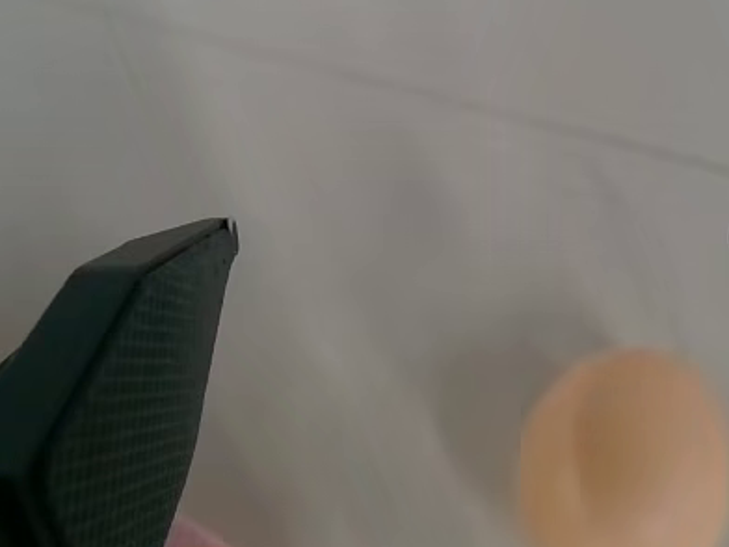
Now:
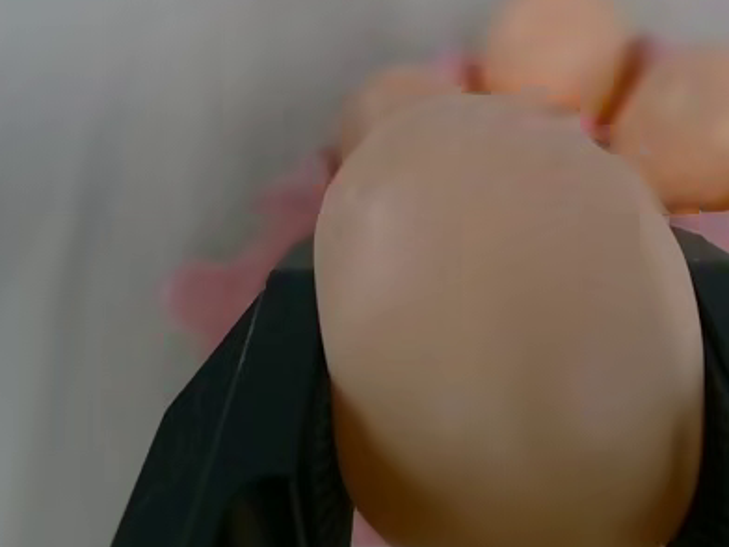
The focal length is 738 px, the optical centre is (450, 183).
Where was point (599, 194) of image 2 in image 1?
moved
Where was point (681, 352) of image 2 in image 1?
moved
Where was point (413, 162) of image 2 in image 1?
moved
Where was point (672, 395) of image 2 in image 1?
moved
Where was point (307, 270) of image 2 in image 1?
on the gripper
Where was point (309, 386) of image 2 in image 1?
on the gripper
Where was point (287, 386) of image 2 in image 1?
on the gripper
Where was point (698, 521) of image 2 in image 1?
on the gripper
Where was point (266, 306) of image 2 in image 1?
on the gripper
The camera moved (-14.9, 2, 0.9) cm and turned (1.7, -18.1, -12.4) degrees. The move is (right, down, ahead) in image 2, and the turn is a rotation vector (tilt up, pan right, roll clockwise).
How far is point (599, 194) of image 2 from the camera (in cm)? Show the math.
Same point in image 1: it moved, so can't triangulate
Depth by eye ≈ 7.1 cm
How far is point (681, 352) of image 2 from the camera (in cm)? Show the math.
Same point in image 1: it moved, so can't triangulate
Depth by eye ≈ 6.5 cm
